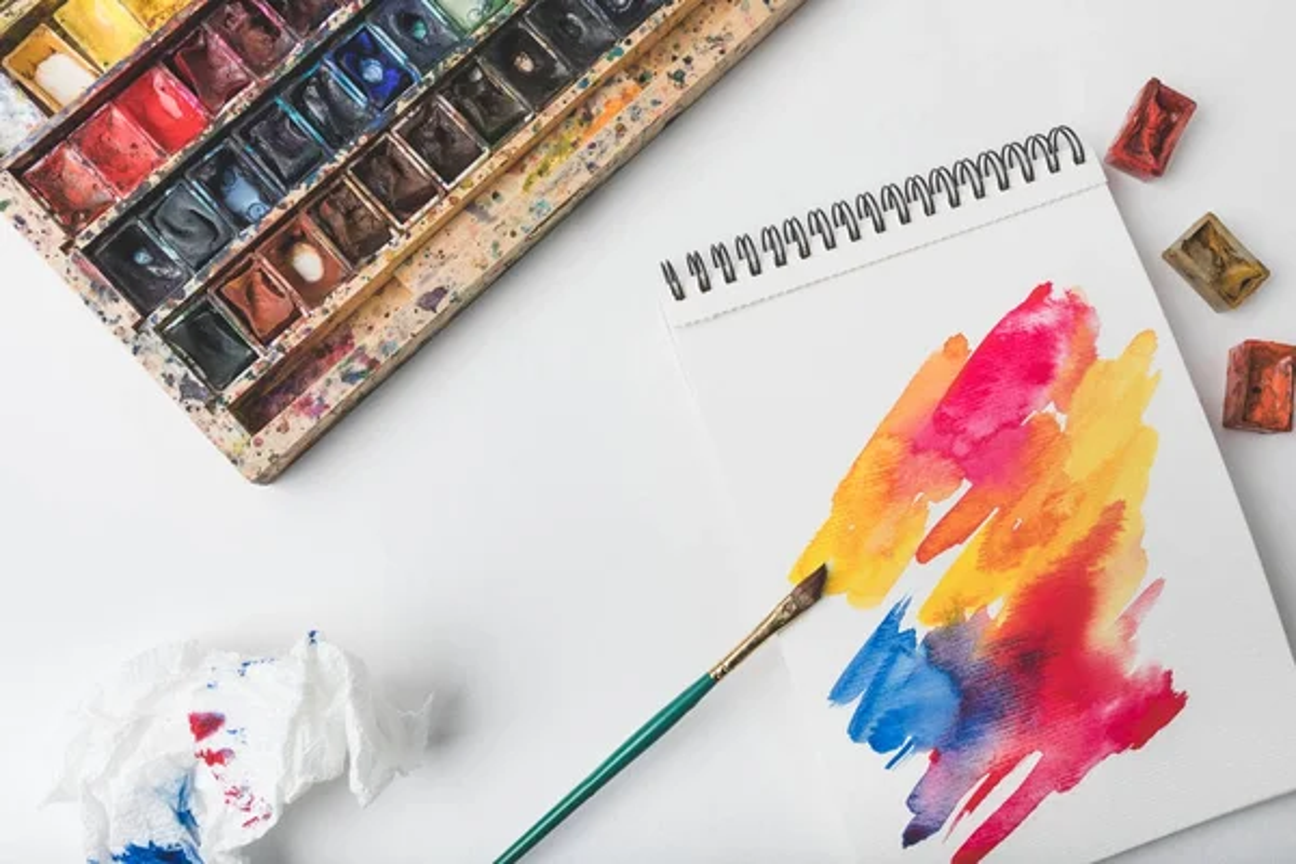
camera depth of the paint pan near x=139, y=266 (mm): 613
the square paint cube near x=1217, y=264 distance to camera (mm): 636
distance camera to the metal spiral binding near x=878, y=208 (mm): 634
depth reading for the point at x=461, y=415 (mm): 638
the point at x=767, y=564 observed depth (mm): 626
